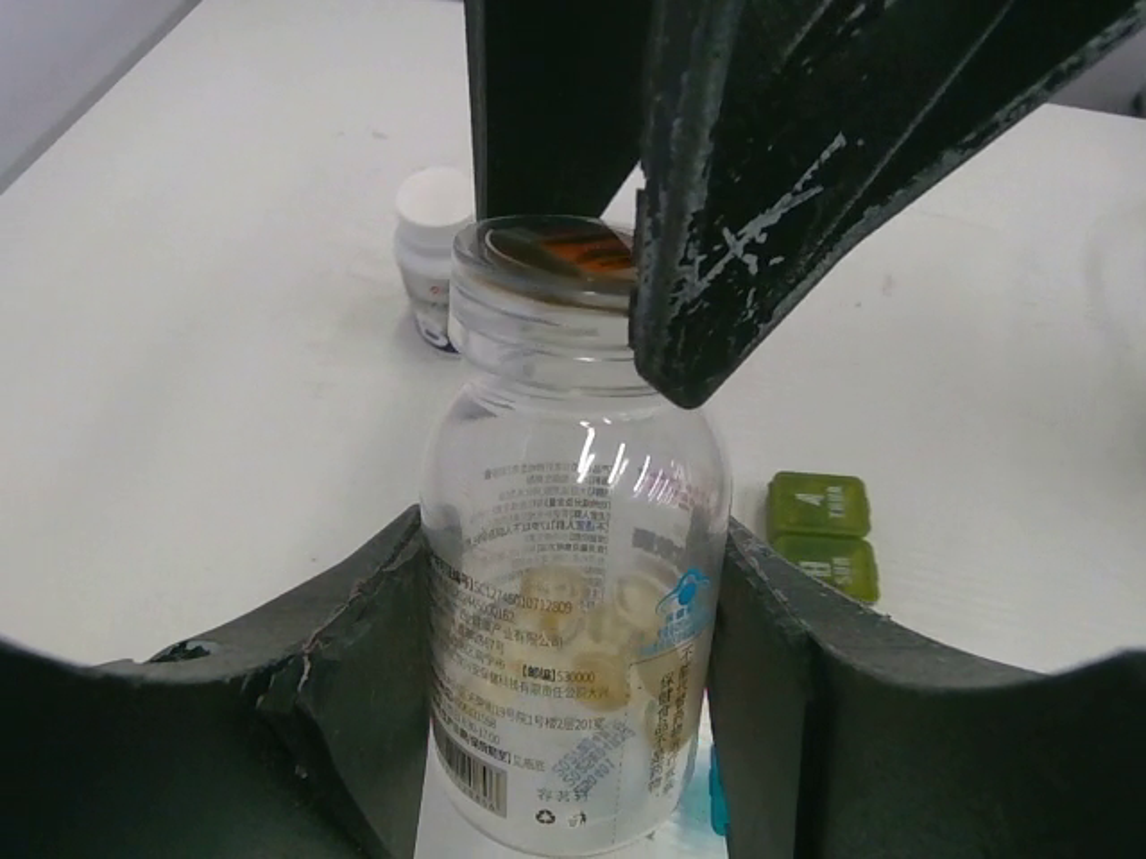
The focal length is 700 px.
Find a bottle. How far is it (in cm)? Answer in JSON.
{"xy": [575, 491], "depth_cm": 9.9}
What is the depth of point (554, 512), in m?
0.10
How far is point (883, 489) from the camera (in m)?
0.33
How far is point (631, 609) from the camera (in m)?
0.10
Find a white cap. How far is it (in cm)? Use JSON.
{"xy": [436, 197], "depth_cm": 30.6}
